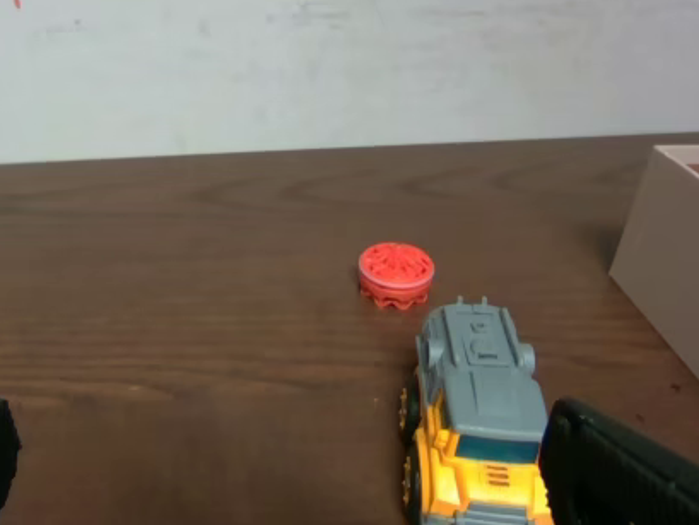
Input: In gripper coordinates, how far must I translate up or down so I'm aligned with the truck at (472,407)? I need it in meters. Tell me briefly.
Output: Move the gripper 0.090 m down.
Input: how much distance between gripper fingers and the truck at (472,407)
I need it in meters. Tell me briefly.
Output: Looks like 0.158 m.
